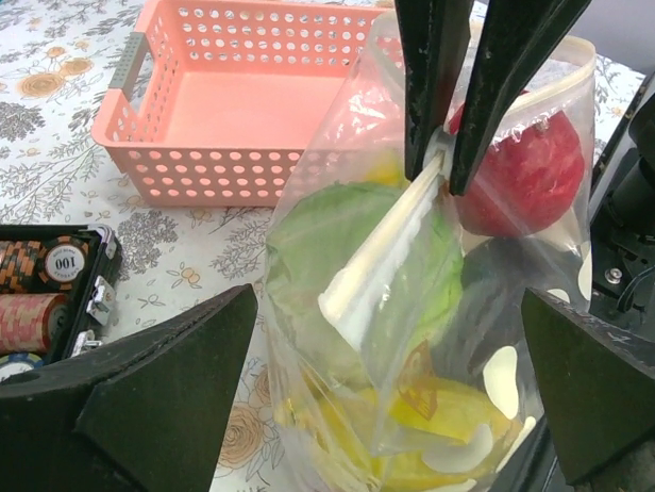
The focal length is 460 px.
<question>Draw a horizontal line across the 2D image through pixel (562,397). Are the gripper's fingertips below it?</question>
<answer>no</answer>
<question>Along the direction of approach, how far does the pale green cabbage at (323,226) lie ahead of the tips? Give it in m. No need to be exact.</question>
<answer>0.04 m</answer>
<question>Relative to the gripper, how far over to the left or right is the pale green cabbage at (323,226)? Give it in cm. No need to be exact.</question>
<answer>3 cm left</answer>
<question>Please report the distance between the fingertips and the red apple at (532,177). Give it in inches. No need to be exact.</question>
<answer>3 in</answer>
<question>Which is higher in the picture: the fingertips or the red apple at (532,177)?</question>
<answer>the red apple at (532,177)</answer>
